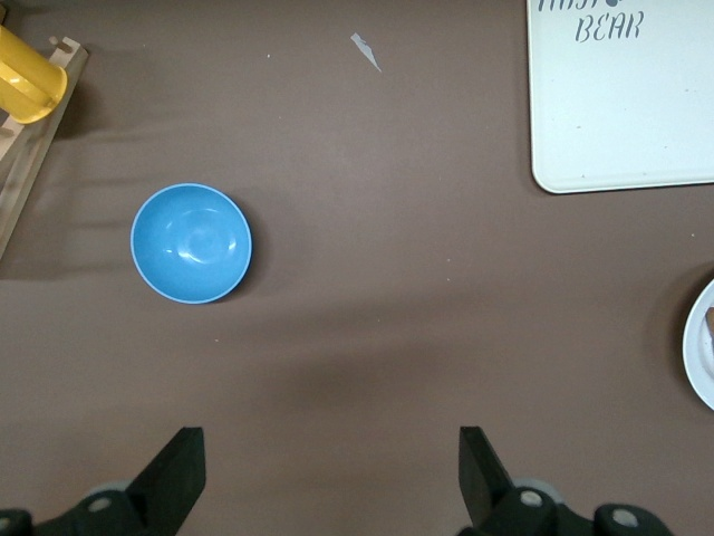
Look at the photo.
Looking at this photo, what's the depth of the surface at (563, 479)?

579 millimeters

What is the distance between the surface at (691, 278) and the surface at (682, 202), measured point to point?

99 millimeters

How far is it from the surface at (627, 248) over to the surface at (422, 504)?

429 millimeters

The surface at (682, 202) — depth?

541 millimeters

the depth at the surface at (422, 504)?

578 millimeters

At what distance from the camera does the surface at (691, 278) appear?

553 millimeters

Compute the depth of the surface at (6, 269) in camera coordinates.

530 millimeters

